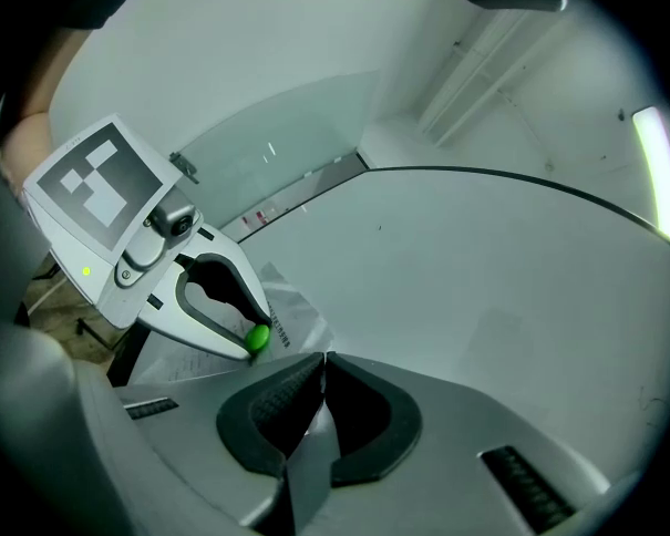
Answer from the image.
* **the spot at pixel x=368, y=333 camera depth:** 11.6 centimeters.
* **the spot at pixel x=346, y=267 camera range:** 18.7 centimeters.
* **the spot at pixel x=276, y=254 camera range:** 30.0 centimeters.
